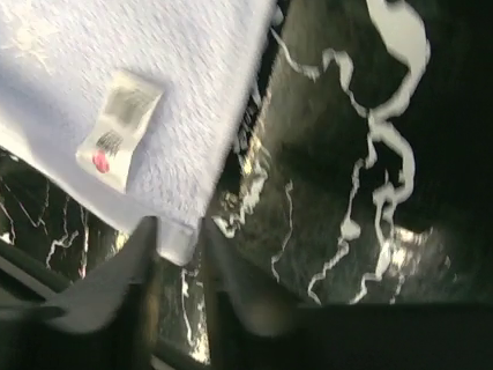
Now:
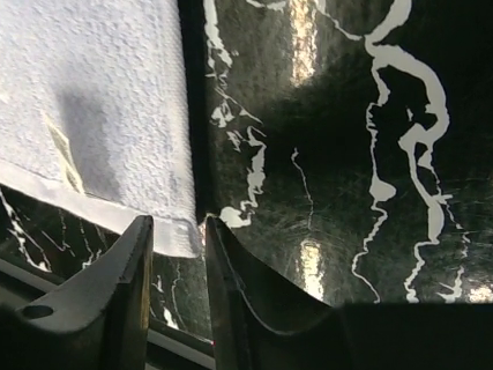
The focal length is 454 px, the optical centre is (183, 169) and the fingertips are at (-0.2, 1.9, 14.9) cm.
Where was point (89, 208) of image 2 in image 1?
[89, 192]
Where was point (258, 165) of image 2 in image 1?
[256, 190]
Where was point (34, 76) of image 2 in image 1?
[93, 62]
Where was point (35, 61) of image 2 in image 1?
[100, 50]
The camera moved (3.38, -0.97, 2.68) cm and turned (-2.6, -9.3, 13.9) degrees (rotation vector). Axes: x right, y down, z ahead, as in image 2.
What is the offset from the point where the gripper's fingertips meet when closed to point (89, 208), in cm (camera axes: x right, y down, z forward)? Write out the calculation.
Match in image 1: (89, 192)
Lens distortion: small
Corrected for the turn = (89, 192) rotated by (2.6, 9.3, -13.9) degrees = (169, 184)
Shift in x = 169 − 89 = 80 px
Pixels from centre = 169 − 183 = -14 px
Depth = (focal length × move right − pixels from centre × move ahead) ÷ shift = (454 × 3.38 − (-14) × 2.68) ÷ 80 = (1534.52 − (-37.52)) ÷ 80 = 1572.04 ÷ 80 = 19.7 cm
Right of the camera = (x − centre x) × depth ÷ focal length = (89 − 183) × 19.7 ÷ 454 = -4.1 cm
Down from the camera = (y − centre y) × depth ÷ focal length = (208 − 169) × 19.7 ÷ 454 = 1.7 cm
From the fingertips = (right, down, depth) − fingertips = (-4.1, 1.7, 19.7) − (-0.2, 1.9, 14.9) = (-3.9, -0.2, 4.8) cm
Would closing now pinch that exact spot? no
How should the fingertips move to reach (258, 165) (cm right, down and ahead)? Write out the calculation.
Match in image 1: (256, 190)
Lens distortion: small
Corrected for the turn = (256, 190) rotated by (2.6, 9.3, -13.9) degrees = (334, 142)
Shift in x = 334 − 258 = 76 px
Pixels from centre = 334 − 183 = 151 px
Depth = (focal length × move right − pixels from centre × move ahead) ÷ shift = (454 × 3.38 − 151 × 2.68) ÷ 76 = (1534.52 − 404.68) ÷ 76 = 1129.84 ÷ 76 = 14.9 cm
Right of the camera = (x − centre x) × depth ÷ focal length = (258 − 183) × 14.9 ÷ 454 = 2.5 cm
Down from the camera = (y − centre y) × depth ÷ focal length = (165 − 169) × 14.9 ÷ 454 = -0.1 cm
From the fingertips = (right, down, depth) − fingertips = (2.5, -0.1, 14.9) − (-0.2, 1.9, 14.9) = (2.7, -2.0, 0.0) cm
Would closing now pinch that exact spot? maybe
